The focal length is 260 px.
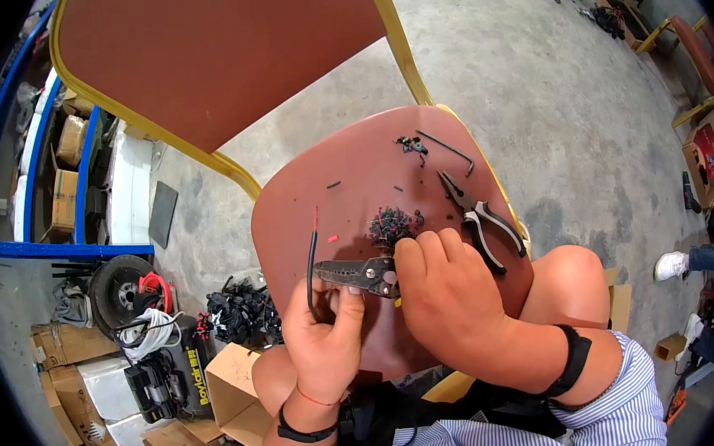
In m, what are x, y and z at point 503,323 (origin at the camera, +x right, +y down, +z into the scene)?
(0.126, 0.088, 0.186)

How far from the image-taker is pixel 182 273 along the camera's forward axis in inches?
42.77

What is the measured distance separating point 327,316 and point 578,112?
3.407ft

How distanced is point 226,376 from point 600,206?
1354 mm

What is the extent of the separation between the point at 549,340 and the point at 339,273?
20.5 cm

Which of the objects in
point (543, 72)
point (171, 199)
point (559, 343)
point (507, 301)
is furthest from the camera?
point (171, 199)

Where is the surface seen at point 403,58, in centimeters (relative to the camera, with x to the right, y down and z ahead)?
(7.2, -26.0, 34.4)

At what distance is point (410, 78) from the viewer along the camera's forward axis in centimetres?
38.0

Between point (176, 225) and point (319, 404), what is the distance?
1286 millimetres

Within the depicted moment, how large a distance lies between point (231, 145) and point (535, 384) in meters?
1.215

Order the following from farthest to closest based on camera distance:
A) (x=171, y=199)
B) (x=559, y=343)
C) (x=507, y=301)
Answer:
1. (x=171, y=199)
2. (x=507, y=301)
3. (x=559, y=343)

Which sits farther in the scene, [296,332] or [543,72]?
[543,72]

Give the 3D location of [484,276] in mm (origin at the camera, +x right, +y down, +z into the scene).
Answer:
(109, 47, 200)

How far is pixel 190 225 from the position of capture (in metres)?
1.074

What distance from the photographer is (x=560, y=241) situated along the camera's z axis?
63.9 cm

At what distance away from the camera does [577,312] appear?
203 millimetres

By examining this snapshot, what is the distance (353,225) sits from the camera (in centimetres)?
36.6

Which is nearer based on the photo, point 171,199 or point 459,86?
point 459,86

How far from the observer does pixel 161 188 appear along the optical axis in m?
1.162

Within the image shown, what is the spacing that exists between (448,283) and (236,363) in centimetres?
77.1

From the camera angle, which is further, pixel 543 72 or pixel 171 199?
pixel 171 199

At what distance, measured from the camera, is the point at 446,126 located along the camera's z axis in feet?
1.102

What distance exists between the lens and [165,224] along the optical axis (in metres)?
1.122
